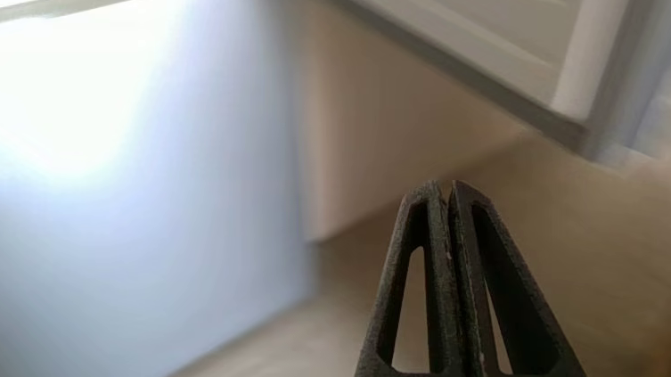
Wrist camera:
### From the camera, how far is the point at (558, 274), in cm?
It's about 139.3cm away.

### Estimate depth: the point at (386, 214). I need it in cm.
About 149.6cm.

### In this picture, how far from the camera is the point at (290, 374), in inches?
I'd say 47.6in.

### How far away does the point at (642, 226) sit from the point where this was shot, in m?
1.492m from the camera.

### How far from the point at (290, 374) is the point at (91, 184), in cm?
I'd say 59.1cm.

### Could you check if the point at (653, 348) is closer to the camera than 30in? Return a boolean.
False

